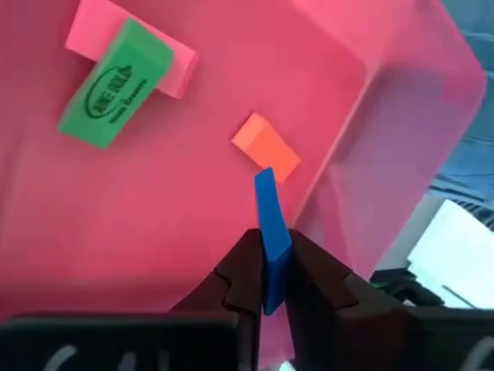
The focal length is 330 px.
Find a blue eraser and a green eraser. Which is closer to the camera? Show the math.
Blue eraser: at (271, 232), depth ≈ 9.3 cm
Green eraser: at (116, 87), depth ≈ 12.5 cm
Comparison: 9.3 < 12.5
Closer to the camera: blue eraser
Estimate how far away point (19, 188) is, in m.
0.134
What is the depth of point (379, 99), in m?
0.217
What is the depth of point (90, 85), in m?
0.120
